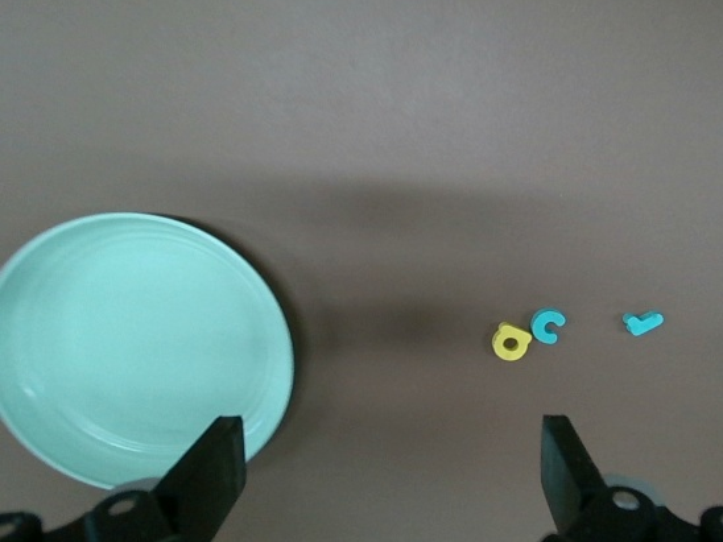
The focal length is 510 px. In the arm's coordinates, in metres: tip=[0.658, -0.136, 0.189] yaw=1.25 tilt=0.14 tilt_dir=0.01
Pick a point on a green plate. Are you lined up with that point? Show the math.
Green plate: pixel (141, 332)
Where the gripper would land: (397, 260)
Offset right in the picture ≈ -0.179 m
Offset up in the picture ≈ -0.044 m
Picture right, in the arm's axes = (cos(yaw), sin(yaw)) = (cos(1.25), sin(1.25)) = (0.315, 0.949)
Picture up, in the arm's axes = (-sin(yaw), cos(yaw)) = (-0.949, 0.315)
Move = offset right * picture right + offset up * picture up = -0.179 * (0.315, 0.949) + (-0.044) * (-0.949, 0.315) = (-0.015, -0.184) m
Goal = tip + move = (0.658, -0.136) + (-0.015, -0.184) = (0.643, -0.320) m
Distance to move = sqrt((-0.015)^2 + (-0.184)^2) = 0.185 m
Lined up (within 0.02 m)? 0.185 >= 0.02, so no
